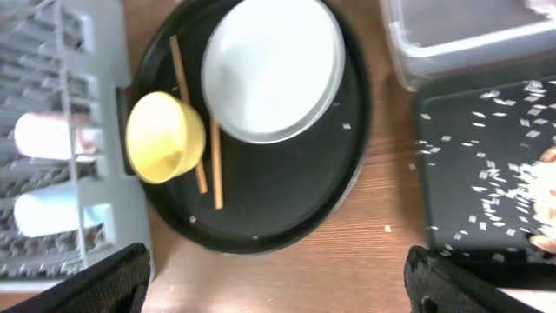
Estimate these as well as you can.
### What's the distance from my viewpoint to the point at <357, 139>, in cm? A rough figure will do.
32

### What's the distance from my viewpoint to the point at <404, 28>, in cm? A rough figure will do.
30

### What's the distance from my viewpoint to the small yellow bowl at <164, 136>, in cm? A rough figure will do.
43

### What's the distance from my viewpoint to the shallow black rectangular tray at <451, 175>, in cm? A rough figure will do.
28

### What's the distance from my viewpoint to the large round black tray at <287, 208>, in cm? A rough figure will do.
35

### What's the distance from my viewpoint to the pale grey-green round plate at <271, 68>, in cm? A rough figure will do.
36

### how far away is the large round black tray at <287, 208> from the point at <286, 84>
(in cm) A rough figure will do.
15

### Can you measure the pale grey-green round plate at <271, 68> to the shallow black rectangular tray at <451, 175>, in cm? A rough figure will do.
24

